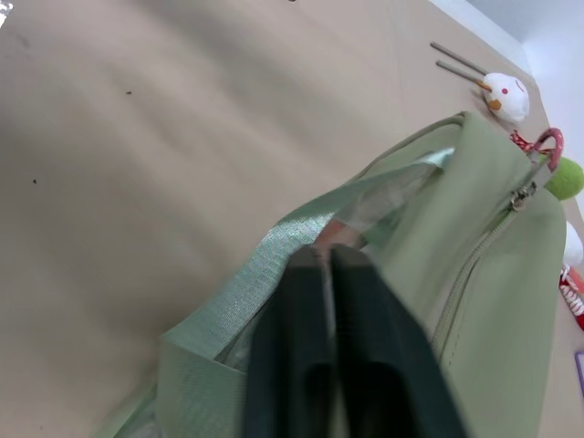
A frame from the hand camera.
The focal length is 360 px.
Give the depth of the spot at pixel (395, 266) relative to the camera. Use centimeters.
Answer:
About 10.8 centimeters.
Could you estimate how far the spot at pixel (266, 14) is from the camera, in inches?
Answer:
About 14.6 inches.
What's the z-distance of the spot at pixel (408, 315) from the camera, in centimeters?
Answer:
About 6.8 centimeters.
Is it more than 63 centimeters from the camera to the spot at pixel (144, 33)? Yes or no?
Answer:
No.
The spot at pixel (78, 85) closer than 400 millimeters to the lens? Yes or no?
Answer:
Yes.
